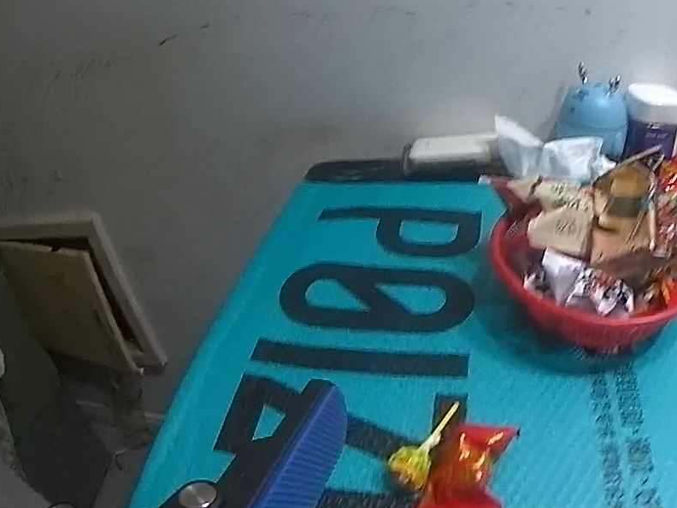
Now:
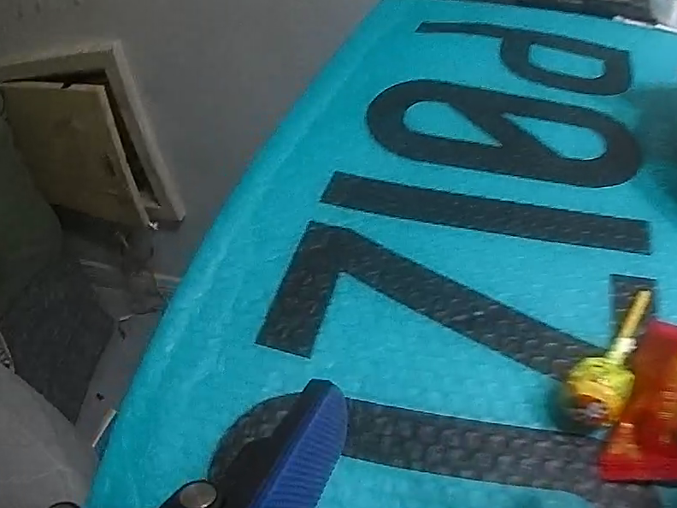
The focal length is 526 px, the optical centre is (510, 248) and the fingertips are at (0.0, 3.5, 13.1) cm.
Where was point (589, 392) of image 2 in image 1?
[398, 468]
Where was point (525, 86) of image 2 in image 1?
[393, 259]
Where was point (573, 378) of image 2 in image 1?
[390, 460]
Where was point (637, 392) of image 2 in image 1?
[434, 467]
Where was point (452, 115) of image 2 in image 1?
[339, 289]
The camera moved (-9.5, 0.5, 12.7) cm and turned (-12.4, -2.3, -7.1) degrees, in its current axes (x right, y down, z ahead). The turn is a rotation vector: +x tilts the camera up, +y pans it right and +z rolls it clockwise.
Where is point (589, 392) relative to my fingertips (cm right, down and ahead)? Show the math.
Match in image 1: (398, 468)
Lens distortion: too large to triangulate
Depth ≈ 18.5 cm
Right of the camera ≈ 2.9 cm
Down from the camera ≈ 5.3 cm
From the fingertips = (right, down, depth) - fingertips = (2.9, 5.3, 18.5) - (0.0, 3.5, 13.1) = (2.9, 1.8, 5.4) cm
Would the fingertips close on that exact spot? no
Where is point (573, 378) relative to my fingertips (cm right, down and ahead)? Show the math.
Match in image 1: (390, 460)
Lens distortion: too large to triangulate
Depth ≈ 18.9 cm
Right of the camera ≈ 2.4 cm
Down from the camera ≈ 4.8 cm
From the fingertips = (right, down, depth) - fingertips = (2.4, 4.8, 18.9) - (0.0, 3.5, 13.1) = (2.4, 1.3, 5.8) cm
Would the fingertips close on that exact spot? no
